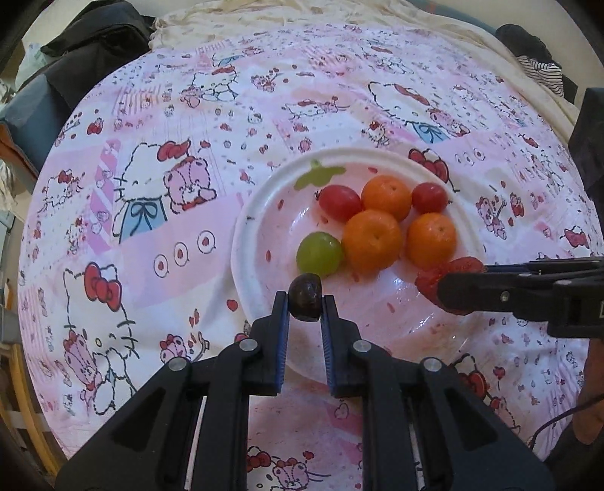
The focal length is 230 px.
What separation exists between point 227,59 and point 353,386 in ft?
1.642

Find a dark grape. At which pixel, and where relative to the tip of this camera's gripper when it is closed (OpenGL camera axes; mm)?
[305, 302], offset (1, 6, 21)

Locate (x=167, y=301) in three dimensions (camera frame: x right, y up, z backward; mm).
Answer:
(-101, -44, -148)

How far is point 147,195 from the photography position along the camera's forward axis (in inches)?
6.86

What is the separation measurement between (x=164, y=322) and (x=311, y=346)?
10.8cm

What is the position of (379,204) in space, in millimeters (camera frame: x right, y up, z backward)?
(57, 29, -167)

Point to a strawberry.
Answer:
[430, 283]

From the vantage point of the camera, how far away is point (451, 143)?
22.2 centimetres

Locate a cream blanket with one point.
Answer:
(302, 14)

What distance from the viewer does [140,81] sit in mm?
270

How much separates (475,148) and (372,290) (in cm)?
23.6

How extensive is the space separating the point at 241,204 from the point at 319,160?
79 mm

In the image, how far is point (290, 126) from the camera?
0.732ft

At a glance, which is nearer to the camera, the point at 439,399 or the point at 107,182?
the point at 439,399

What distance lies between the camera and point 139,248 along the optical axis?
15.6 cm

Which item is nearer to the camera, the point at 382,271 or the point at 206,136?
the point at 382,271

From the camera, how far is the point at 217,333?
14.1 centimetres

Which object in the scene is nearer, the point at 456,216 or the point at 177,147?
the point at 456,216

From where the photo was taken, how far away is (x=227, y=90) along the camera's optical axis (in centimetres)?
26.8

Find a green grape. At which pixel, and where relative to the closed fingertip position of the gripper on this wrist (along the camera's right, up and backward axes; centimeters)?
[319,254], offset (1.1, 2.7, -2.3)

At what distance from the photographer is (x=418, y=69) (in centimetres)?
32.2
